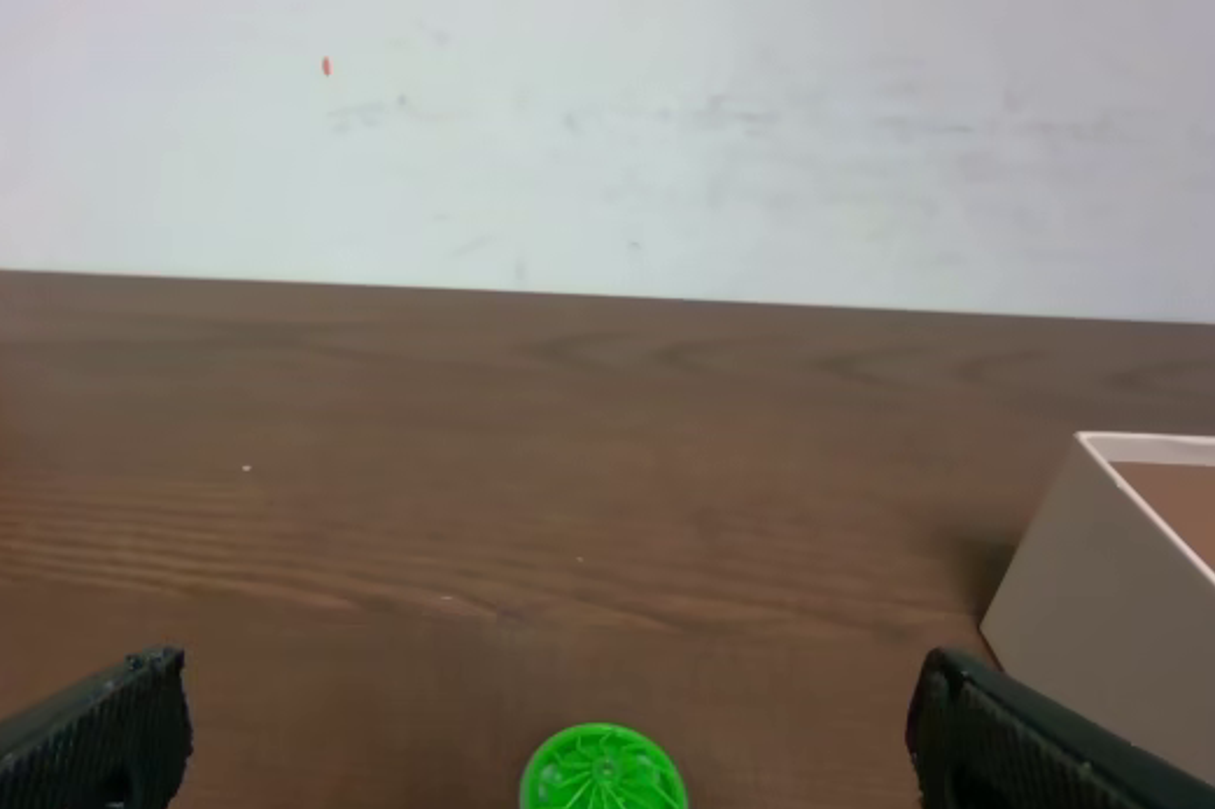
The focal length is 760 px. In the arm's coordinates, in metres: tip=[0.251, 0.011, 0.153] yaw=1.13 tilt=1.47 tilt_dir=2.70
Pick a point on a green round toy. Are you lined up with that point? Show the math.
Green round toy: pixel (605, 789)
Going straight down, the gripper lands: below the image
Offset right in the image ≈ 0.024 m
Offset up in the image ≈ 0.072 m
Image right, in the arm's axes = (cos(yaw), sin(yaw)) = (cos(1.13), sin(1.13)) = (0.427, 0.904)
Image up, in the arm's axes = (-sin(yaw), cos(yaw)) = (-0.904, 0.427)
Move = offset right * image right + offset up * image up = 0.024 * (0.427, 0.904) + 0.072 * (-0.904, 0.427) = (-0.055, 0.052) m
Target = tip + move = (0.251, 0.011) + (-0.055, 0.052) = (0.196, 0.063) m
Length of the move = sqrt((-0.055)^2 + 0.052^2) = 0.076 m
Lined up (within 0.02 m)? 0.076 >= 0.02, so no
